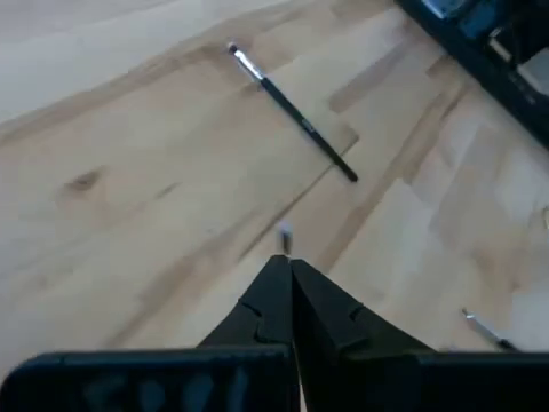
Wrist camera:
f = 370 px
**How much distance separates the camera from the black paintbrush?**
29 centimeters

